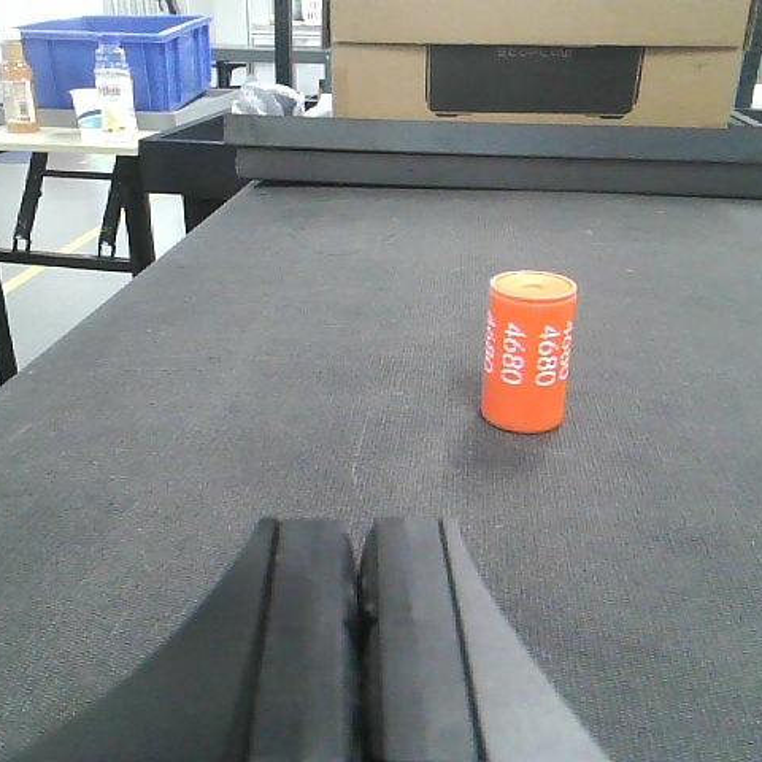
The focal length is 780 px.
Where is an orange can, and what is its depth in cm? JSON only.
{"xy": [532, 305], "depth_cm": 39.7}
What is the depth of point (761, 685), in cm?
27.6
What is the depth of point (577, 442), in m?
0.42
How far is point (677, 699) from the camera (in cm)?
27.0
